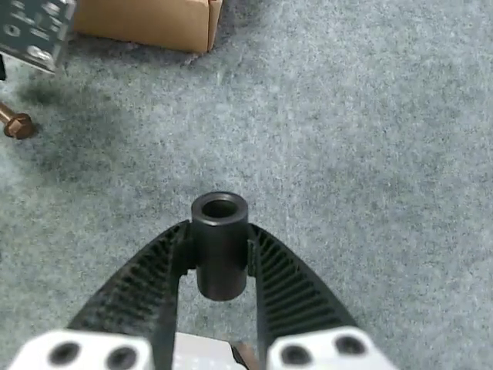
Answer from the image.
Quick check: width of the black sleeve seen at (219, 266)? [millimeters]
approximately 18 mm
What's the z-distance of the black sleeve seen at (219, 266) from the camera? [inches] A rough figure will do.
approximately 5 in
